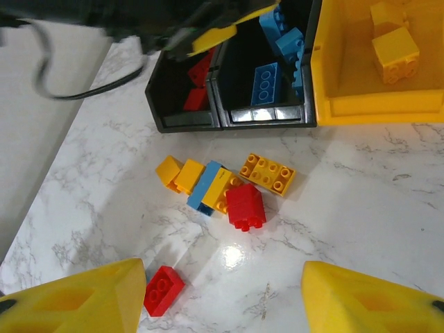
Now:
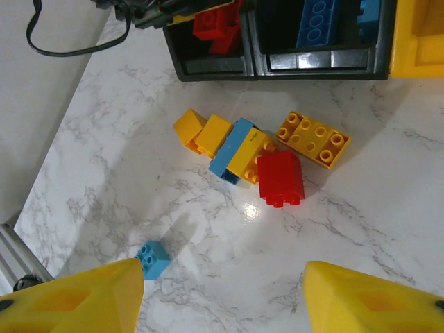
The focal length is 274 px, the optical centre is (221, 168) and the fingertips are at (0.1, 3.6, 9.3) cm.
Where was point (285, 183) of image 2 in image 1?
[248, 209]
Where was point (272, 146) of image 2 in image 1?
[237, 181]
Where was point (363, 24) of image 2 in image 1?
[297, 88]
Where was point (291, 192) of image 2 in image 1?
[253, 216]
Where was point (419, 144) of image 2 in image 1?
[344, 173]
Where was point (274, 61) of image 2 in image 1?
[234, 115]
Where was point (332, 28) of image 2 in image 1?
[276, 91]
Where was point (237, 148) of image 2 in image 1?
[209, 184]
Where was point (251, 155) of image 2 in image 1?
[221, 189]
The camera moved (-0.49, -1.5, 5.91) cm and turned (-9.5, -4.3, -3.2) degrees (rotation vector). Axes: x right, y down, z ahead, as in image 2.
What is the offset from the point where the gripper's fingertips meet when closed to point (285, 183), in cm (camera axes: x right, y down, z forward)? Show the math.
Match in image 1: (248, 209)
Lens distortion: small
With the camera's turn undone = (248, 209) rotated by (9.5, 4.3, 3.2) degrees = (267, 165)
Disparity in x = 267 - 285 = -18 px
Pixels from centre = 267 - 221 = 46 px
Depth = (focal length * move right - pixels from centre * move ahead) / disparity = (274 * (-0.49) - 46 * 5.91) / (-18) = (-134.26 - 271.86) / (-18) = -406.12 / (-18) = 22.6 cm
Right of the camera = (x - centre x) * depth / focal length = (285 - 221) * 22.6 / 274 = 5.3 cm
Down from the camera = (y - centre y) * depth / focal length = (183 - 168) * 22.6 / 274 = 1.2 cm
Offset = (right, down, depth) - fingertips = (5.3, 1.2, 22.6) - (0.1, 3.6, 9.3) = (5.2, -2.4, 13.3) cm
Would the fingertips close on that exact spot? no
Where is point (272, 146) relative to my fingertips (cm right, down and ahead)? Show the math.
Match in image 1: (237, 181)
Lens distortion: small
With the camera's turn undone = (237, 181) rotated by (9.5, 4.3, 3.2) degrees = (258, 137)
Disparity in x = 258 - 272 = -14 px
Pixels from centre = 258 - 221 = 37 px
Depth = (focal length * move right - pixels from centre * move ahead) / disparity = (274 * (-0.49) - 37 * 5.91) / (-14) = (-134.26 - 218.67) / (-14) = -352.93 / (-14) = 25.2 cm
Right of the camera = (x - centre x) * depth / focal length = (272 - 221) * 25.2 / 274 = 4.7 cm
Down from the camera = (y - centre y) * depth / focal length = (146 - 168) * 25.2 / 274 = -2.0 cm
Offset = (right, down, depth) - fingertips = (4.7, -2.0, 25.2) - (0.1, 3.6, 9.3) = (4.6, -5.6, 15.9) cm
Would the fingertips close on that exact spot? no
